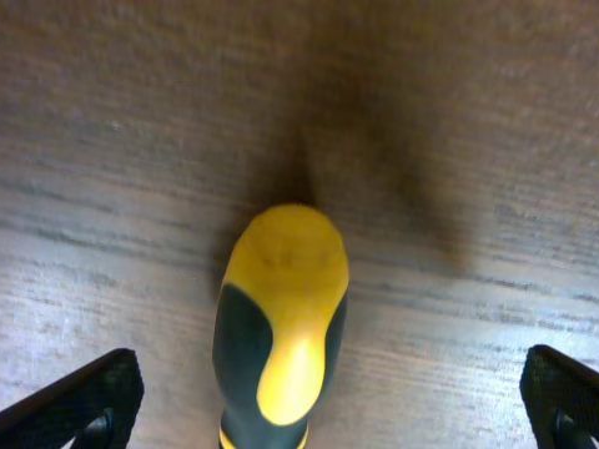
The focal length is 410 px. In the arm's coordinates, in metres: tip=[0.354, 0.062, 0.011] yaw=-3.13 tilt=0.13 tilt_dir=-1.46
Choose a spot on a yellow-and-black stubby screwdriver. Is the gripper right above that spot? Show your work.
Yellow-and-black stubby screwdriver: at (281, 307)
Going straight down, the gripper lands at: (330, 368)
Error right in the image ~ -0.010 m
Error up in the image ~ 0.021 m
Image right, in the arm's axes = (cos(yaw), sin(yaw)) = (cos(-3.13), sin(-3.13)) = (-1.000, -0.012)
Image up, in the arm's axes = (-sin(yaw), cos(yaw)) = (0.012, -1.000)
Move = error right * image right + error up * image up = -0.010 * (-1.000, -0.012) + 0.021 * (0.012, -1.000) = (0.010, -0.021) m
Goal = tip + move = (0.354, 0.062) + (0.010, -0.021) = (0.364, 0.041) m
Distance to move = sqrt(0.010**2 + (-0.021)**2) = 0.023 m
Lined up (within 0.02 m)? 0.023 >= 0.02, so no
